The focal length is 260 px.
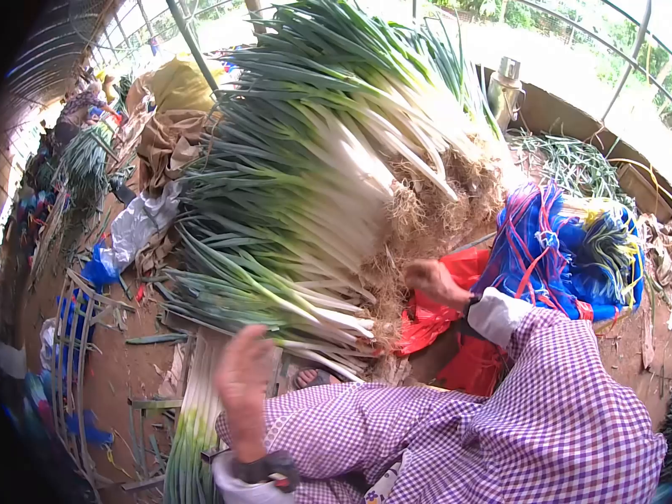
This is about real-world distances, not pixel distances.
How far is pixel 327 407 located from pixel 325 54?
0.895 m

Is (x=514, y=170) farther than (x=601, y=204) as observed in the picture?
Yes

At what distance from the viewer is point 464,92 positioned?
0.785 metres

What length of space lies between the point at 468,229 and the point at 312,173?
24.41 inches

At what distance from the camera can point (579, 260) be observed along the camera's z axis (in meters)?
0.619

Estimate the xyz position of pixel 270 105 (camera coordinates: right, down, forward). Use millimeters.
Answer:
(-244, -505, 778)

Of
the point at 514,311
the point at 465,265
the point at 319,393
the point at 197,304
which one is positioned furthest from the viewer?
the point at 197,304

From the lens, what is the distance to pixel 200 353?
68.1 centimetres

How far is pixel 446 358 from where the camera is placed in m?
0.750

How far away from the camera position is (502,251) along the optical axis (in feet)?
1.978

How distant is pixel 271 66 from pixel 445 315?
3.223 ft

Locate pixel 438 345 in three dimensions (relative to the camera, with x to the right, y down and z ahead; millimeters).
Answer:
(332, 316, 773)

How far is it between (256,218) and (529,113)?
1391 millimetres

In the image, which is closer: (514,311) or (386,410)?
(514,311)

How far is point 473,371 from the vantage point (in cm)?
71.5

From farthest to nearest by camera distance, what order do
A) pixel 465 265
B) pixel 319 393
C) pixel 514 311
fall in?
pixel 465 265
pixel 319 393
pixel 514 311

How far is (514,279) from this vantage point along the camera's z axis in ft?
1.762

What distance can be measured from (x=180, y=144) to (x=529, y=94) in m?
1.716

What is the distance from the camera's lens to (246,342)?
30.1 centimetres

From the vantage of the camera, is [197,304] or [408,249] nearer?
[408,249]

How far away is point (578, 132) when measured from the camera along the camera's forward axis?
2.601 feet

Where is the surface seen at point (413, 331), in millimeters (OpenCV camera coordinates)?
(247, 263, 791)

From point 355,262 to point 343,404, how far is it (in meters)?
0.418
